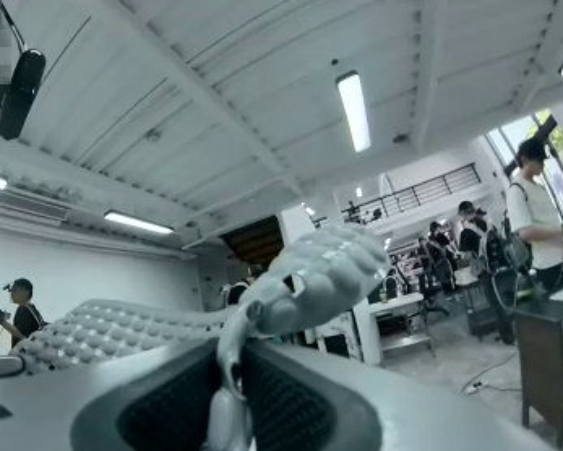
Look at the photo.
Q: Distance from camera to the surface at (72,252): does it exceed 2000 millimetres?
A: Yes.
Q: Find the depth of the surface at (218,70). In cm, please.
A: Roughly 238.6 centimetres.
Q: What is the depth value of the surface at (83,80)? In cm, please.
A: Roughly 201.5 centimetres.
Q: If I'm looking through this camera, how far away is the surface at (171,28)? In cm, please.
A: Roughly 185.4 centimetres.
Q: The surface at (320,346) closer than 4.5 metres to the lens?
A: Yes.
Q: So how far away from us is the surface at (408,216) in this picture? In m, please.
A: Roughly 3.816 metres.
